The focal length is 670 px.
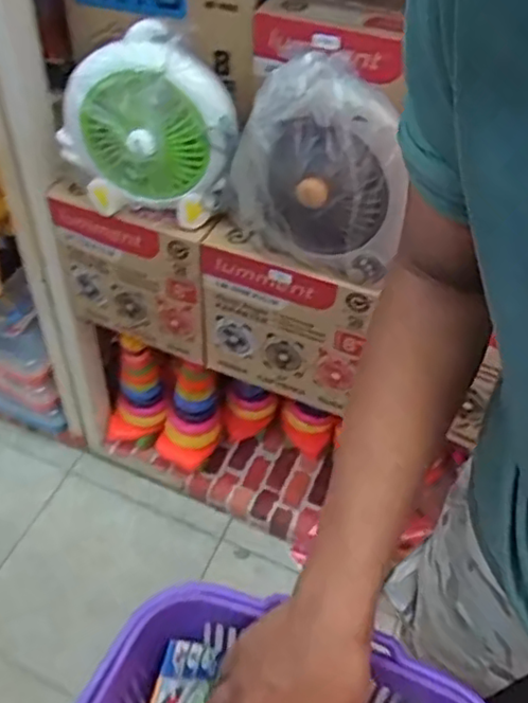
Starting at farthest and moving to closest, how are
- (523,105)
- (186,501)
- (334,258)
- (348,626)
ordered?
1. (186,501)
2. (334,258)
3. (348,626)
4. (523,105)

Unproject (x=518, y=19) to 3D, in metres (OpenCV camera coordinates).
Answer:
(0.095, -0.124, 0.247)

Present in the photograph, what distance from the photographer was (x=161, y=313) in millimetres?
1096

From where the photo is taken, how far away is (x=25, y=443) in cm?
166.8

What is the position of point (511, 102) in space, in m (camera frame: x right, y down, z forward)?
(0.098, -0.099, 0.265)

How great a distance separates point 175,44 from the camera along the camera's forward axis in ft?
2.721

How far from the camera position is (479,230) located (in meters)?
0.315

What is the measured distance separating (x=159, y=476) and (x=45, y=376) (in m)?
0.354

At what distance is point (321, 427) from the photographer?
5.084 feet

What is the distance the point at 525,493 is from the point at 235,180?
621 millimetres

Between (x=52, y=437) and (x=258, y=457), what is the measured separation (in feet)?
1.739

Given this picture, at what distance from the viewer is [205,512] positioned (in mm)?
1541

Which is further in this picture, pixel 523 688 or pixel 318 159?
pixel 318 159

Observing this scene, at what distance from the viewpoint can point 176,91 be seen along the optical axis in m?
0.851

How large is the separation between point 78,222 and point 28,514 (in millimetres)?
806

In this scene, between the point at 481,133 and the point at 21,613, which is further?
the point at 21,613

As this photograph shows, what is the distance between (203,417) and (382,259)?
2.317ft

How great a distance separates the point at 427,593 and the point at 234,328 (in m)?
0.530

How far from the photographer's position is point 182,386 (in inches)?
57.12

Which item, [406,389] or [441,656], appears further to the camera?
[441,656]

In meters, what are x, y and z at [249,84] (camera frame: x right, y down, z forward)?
(-0.020, -0.379, 0.930)

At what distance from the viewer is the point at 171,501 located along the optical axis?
1.575 meters

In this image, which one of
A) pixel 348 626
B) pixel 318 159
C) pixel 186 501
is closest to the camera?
pixel 348 626
